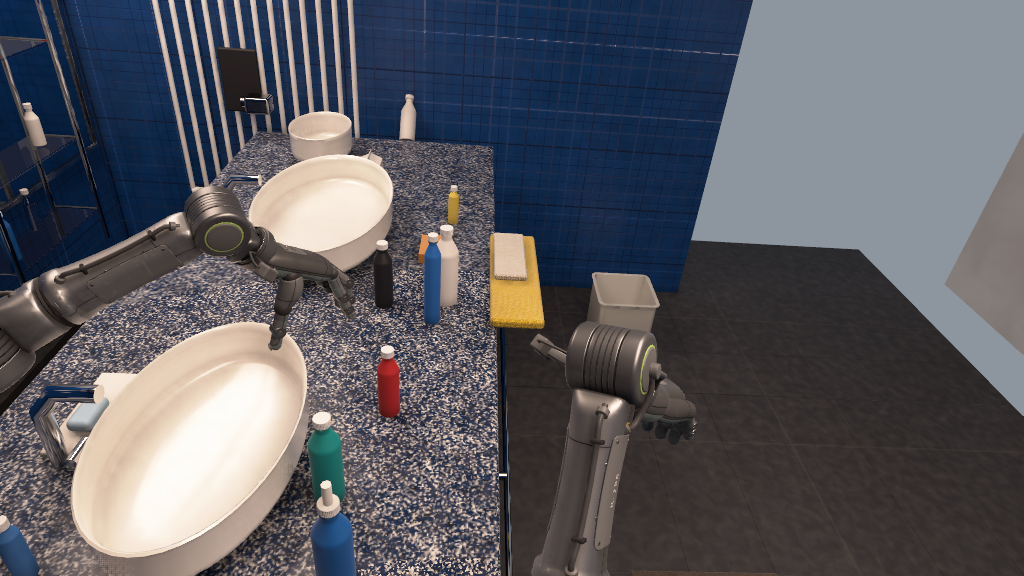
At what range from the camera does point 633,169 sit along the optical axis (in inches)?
127.31

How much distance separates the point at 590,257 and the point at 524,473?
142.0 cm

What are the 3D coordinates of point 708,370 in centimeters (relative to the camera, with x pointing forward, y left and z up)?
(307.1, -94.0, -39.5)

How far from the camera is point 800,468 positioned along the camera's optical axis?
2585 mm

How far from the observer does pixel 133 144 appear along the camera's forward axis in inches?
121.54

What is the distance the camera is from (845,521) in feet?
7.80

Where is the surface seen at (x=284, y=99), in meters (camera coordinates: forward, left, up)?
(2.993, 1.061, 0.879)

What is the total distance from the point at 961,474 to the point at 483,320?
219.4 centimetres

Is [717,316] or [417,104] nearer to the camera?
[417,104]

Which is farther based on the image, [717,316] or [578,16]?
[717,316]

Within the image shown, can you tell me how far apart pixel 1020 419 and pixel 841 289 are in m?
1.12

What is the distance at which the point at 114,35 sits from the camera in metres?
2.82

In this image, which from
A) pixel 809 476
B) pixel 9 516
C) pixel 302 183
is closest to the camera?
pixel 9 516

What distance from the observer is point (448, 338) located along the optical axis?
1.72m

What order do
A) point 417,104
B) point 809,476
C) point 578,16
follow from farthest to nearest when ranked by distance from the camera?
point 417,104
point 578,16
point 809,476

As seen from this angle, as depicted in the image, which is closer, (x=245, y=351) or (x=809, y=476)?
(x=245, y=351)

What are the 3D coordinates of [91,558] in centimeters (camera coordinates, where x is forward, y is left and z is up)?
(111.4, 73.0, -47.0)

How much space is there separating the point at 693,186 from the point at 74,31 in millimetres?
2947

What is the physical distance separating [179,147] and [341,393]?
2.20 metres

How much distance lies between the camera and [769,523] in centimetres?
234.4

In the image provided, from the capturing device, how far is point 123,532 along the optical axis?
1.14 meters

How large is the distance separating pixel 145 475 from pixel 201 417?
0.554 feet

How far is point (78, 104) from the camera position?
9.338ft
